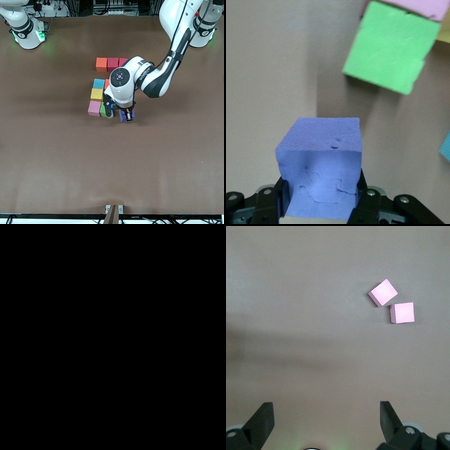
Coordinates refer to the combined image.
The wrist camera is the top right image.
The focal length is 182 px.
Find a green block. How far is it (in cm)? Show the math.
Location: (392, 46)
Edges: (377, 85), (405, 11)
Size in the image = sqrt((405 - 377)**2 + (85 - 11)**2) = 79 px
Real size ~ 6.1 cm
Depth = focal length * real size / size in the image = 182 * 6.1 / 79 = 14.1 cm
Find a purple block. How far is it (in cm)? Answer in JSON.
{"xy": [320, 154], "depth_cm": 11.8}
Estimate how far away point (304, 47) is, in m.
0.20
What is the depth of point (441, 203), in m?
0.25
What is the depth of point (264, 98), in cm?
22.2
